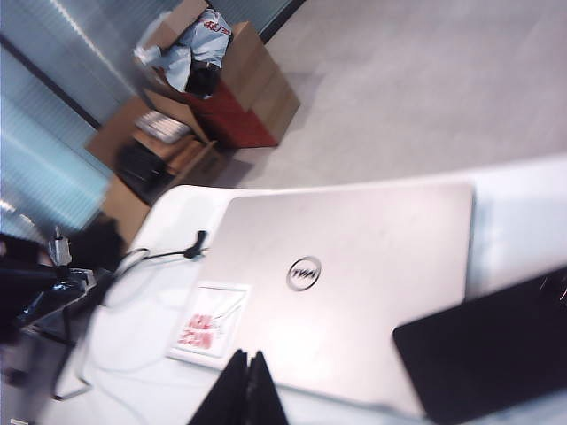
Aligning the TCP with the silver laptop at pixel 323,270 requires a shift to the right.
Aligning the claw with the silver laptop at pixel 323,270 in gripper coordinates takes 4.0 cm right and 19.1 cm down.
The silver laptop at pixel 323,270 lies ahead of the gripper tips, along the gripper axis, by 26.5 cm.
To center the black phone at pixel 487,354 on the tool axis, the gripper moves 15.1 cm right and 16.1 cm down.
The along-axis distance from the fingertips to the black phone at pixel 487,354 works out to 13.7 cm.
